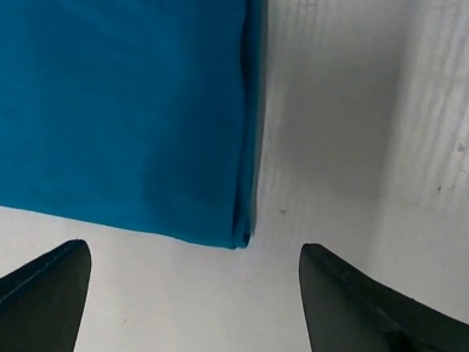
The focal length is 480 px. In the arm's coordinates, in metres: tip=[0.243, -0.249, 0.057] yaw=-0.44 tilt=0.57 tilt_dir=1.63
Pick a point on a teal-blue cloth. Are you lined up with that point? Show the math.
Teal-blue cloth: pixel (50, 56)
Spot straight below the gripper: (224, 209)
Gap right in the image: about -0.068 m
Gap up in the image: about 0.054 m
Image right, in the arm's axes = (cos(yaw), sin(yaw)) = (cos(-0.44), sin(-0.44)) = (0.905, -0.426)
Image up, in the arm's axes = (-sin(yaw), cos(yaw)) = (0.426, 0.905)
Move = gap right * image right + gap up * image up = -0.068 * (0.905, -0.426) + 0.054 * (0.426, 0.905) = (-0.039, 0.078) m
New position = tip + move = (0.243, -0.249) + (-0.039, 0.078) = (0.204, -0.171) m
Distance to move = sqrt((-0.039)^2 + 0.078^2) = 0.087 m
Lined up (within 0.02 m)? 0.087 >= 0.02, so no
